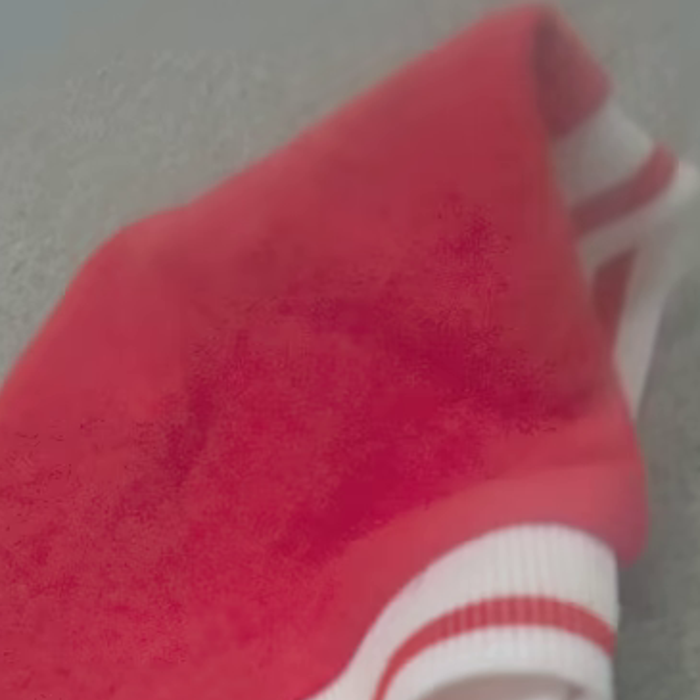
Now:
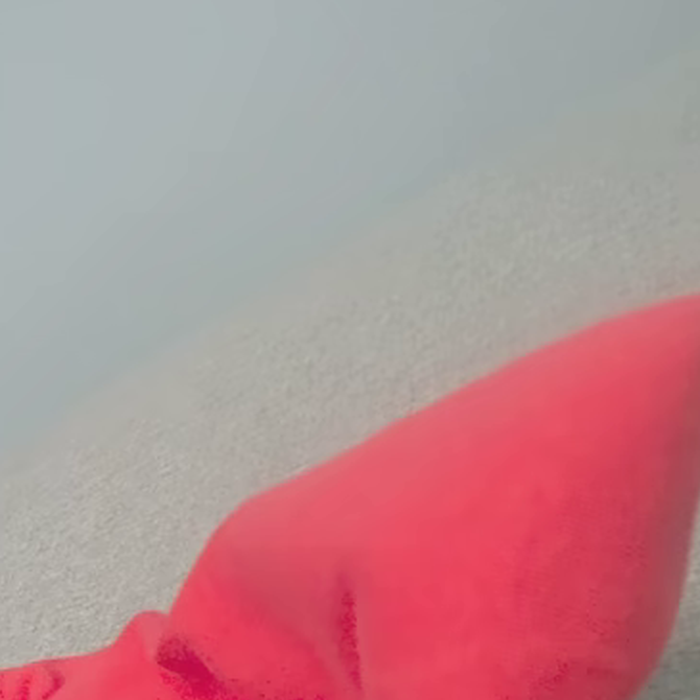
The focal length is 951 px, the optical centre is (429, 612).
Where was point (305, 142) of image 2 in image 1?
out of view
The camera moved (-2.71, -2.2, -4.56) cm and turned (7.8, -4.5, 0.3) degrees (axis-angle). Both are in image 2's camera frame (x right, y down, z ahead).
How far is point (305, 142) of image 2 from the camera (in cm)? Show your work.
Match in image 1: out of view, so can't triangulate
Depth: about 62.5 cm
